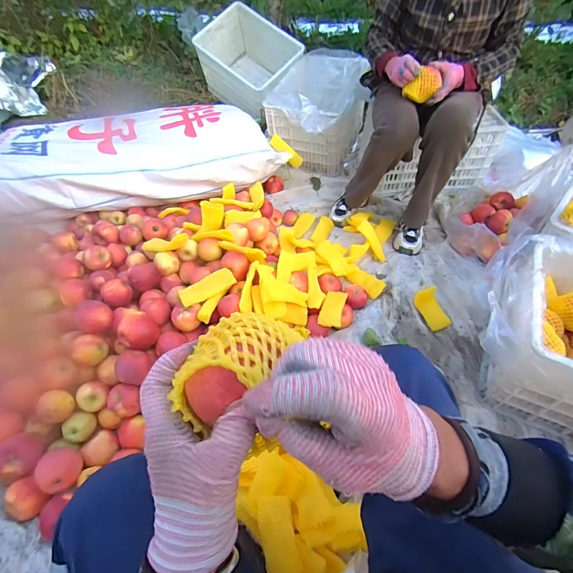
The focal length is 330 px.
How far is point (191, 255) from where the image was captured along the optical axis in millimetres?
1014

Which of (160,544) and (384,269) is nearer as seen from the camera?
(160,544)

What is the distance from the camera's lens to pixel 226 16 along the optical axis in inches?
65.72

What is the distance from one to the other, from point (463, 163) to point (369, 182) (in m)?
0.59

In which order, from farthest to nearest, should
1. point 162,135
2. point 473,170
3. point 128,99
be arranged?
point 128,99 → point 473,170 → point 162,135

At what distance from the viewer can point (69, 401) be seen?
30.62 inches

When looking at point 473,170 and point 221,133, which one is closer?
point 221,133

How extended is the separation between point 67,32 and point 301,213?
6.116 ft

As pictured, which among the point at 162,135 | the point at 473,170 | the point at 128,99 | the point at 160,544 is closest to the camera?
the point at 160,544

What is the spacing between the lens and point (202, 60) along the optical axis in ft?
5.47

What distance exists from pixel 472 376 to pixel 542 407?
17.4 centimetres

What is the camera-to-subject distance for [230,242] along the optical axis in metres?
0.98

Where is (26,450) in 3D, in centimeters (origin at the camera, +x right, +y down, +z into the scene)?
(-57.5, 36.2, 73.9)

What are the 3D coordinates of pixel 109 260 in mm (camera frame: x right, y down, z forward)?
(-528, -76, 994)

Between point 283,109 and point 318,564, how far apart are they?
1.39 meters

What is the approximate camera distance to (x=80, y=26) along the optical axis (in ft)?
6.42

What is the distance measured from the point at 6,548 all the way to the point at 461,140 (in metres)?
1.47

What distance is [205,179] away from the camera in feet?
4.19

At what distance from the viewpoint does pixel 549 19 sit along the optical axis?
1.93 meters

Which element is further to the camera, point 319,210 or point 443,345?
point 319,210

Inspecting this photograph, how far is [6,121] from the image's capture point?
1689mm

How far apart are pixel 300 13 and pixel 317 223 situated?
151.8 centimetres

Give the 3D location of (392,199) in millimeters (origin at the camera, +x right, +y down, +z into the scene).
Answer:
(463, -378, 1457)
